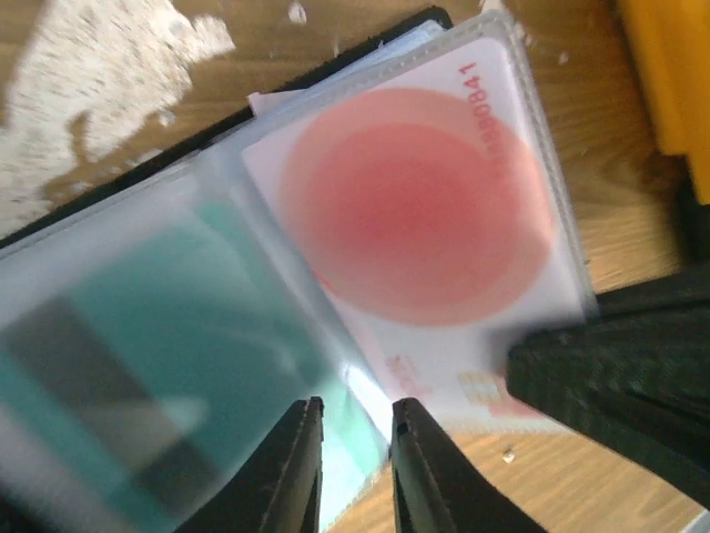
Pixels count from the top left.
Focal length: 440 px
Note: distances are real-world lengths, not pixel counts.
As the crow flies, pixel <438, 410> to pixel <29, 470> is 3.5in.
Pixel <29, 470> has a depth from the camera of 3.0in.
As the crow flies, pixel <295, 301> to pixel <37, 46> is 2.8in.
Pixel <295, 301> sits 4.0in from the camera.
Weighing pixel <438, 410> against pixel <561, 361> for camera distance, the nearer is pixel <561, 361>.
